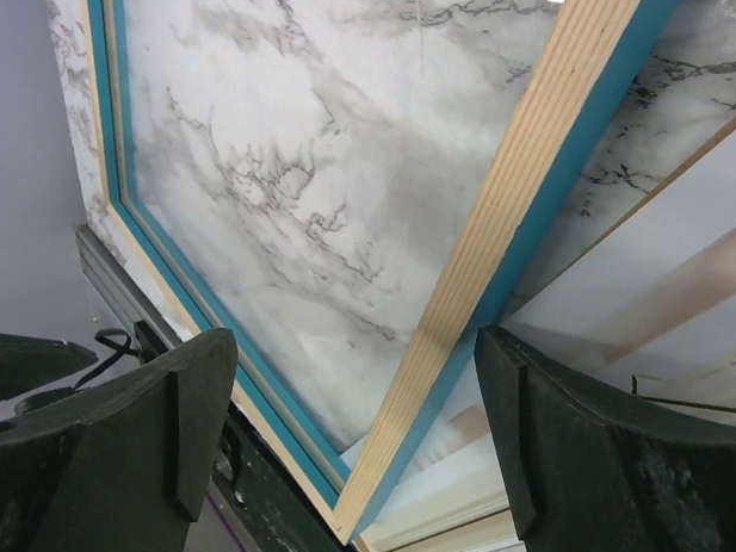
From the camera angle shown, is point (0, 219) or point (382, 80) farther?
point (0, 219)

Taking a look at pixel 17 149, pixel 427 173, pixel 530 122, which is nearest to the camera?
pixel 530 122

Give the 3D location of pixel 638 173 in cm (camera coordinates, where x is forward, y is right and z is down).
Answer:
(11.6, 6.8, -2.6)

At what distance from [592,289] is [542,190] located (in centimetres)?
3.6

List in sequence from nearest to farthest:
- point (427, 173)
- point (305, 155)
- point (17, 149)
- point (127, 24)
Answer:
point (427, 173)
point (305, 155)
point (127, 24)
point (17, 149)

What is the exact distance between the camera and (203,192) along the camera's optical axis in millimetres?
300

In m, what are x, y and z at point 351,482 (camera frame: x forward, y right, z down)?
(0.219, -0.008, 0.097)

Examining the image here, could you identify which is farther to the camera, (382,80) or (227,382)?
(382,80)

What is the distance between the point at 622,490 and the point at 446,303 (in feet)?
0.272

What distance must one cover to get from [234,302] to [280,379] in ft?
0.201

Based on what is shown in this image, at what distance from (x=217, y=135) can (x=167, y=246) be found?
13.3 centimetres

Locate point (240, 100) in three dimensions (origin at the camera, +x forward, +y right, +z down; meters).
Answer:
(0.237, -0.065, -0.089)

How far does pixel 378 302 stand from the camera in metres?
0.205

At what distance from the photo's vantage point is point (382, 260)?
19.6 cm

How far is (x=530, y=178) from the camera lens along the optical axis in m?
0.111

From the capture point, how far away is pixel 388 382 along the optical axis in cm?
21.6

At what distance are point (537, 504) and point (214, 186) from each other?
0.251 meters

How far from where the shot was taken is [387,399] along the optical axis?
179 millimetres

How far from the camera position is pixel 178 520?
0.345 feet

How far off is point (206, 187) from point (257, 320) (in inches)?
3.49

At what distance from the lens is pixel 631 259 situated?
120mm

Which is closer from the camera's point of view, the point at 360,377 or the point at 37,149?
the point at 360,377

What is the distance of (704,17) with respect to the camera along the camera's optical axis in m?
0.098
